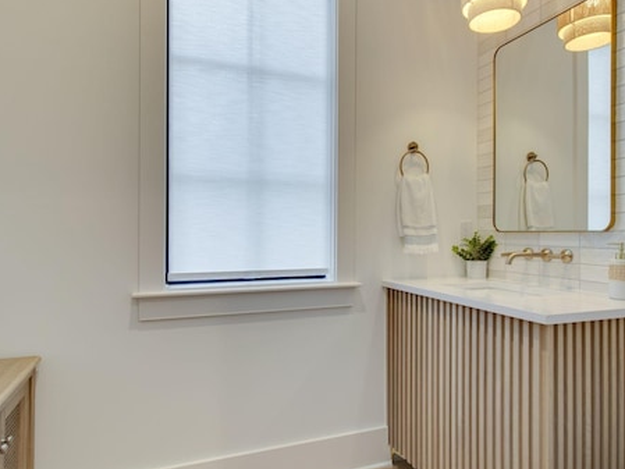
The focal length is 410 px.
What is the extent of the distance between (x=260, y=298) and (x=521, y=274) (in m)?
1.28

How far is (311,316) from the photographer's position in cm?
191

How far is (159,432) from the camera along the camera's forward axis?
1.67 meters

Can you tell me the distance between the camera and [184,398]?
1.71 m

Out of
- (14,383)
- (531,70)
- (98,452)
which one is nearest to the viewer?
(14,383)

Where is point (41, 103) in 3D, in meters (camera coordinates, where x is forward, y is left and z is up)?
(1.56, 1.01, 0.49)

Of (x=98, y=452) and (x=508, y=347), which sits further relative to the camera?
(x=98, y=452)

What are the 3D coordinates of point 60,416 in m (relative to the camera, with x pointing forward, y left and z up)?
(1.57, 0.96, -0.70)

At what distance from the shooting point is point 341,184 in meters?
1.95

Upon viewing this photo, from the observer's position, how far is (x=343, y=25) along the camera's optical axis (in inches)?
77.0

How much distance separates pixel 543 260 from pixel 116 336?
189cm

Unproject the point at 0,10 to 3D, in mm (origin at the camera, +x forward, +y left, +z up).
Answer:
(1523, 1120, 806)

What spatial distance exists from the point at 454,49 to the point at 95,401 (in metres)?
2.40

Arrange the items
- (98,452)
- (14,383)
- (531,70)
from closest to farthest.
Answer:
(14,383) < (98,452) < (531,70)

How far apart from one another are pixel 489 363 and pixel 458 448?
1.37 ft

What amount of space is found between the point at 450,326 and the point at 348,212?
71cm

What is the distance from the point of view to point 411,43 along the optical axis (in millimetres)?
2110

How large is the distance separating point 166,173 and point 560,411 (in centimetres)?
165

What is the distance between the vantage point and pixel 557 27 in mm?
1772

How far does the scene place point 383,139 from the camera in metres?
2.05

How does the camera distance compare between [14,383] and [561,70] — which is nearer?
[14,383]

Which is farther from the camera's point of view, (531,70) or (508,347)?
(531,70)

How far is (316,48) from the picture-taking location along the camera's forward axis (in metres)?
1.96
